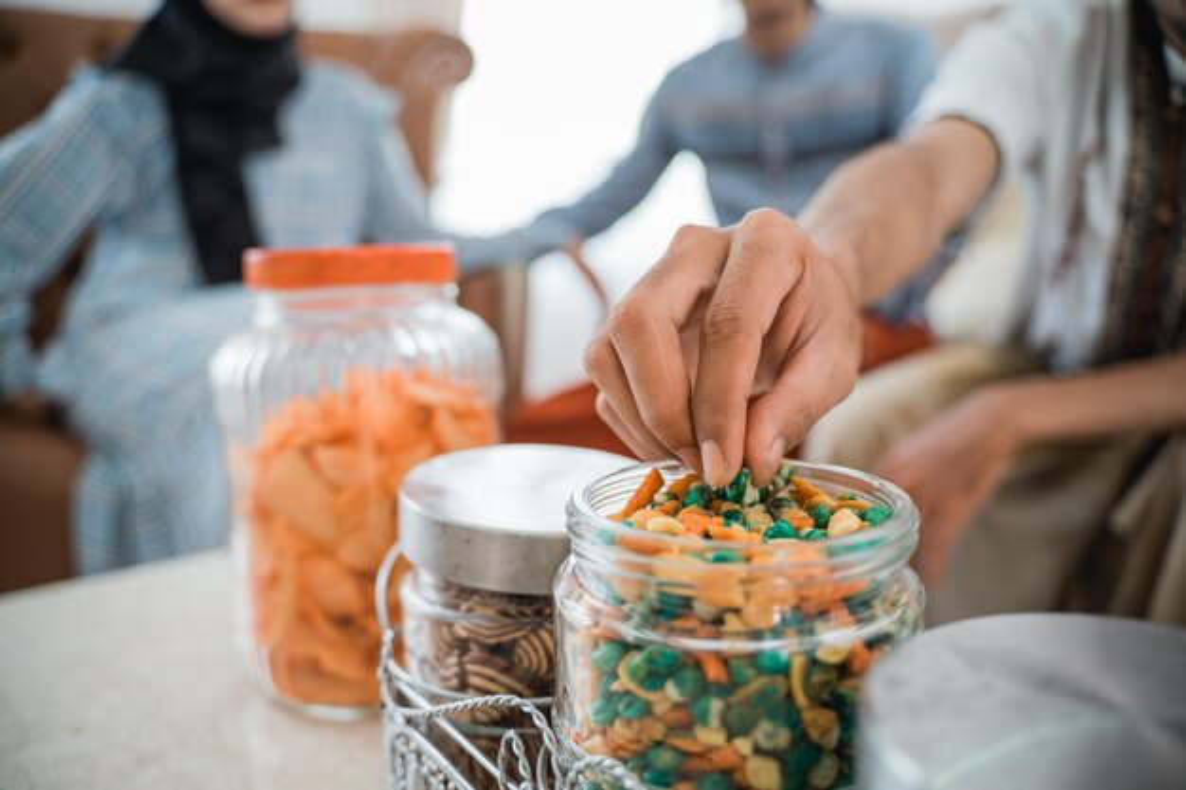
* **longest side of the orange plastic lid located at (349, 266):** 0.095m.
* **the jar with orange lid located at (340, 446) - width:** 0.121m.
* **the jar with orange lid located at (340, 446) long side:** 0.207m.
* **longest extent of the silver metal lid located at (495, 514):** 0.093m.
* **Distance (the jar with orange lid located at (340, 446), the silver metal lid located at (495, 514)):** 0.121m.
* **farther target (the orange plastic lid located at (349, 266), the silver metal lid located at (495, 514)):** The orange plastic lid.
